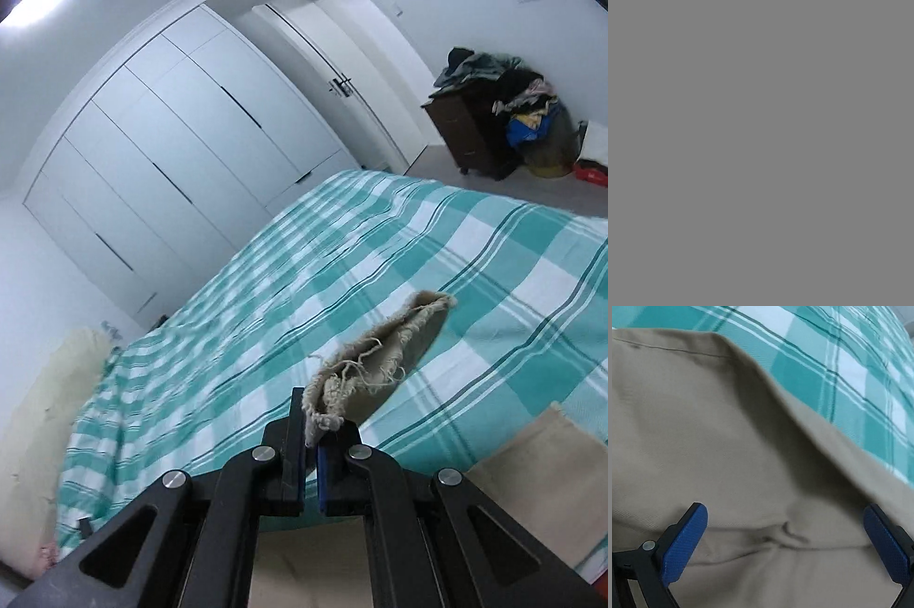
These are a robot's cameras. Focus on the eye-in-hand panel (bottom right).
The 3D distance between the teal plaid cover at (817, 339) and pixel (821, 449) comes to 19.6 cm.
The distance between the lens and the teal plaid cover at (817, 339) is 25.0 cm.
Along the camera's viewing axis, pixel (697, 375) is 15.8 cm out.
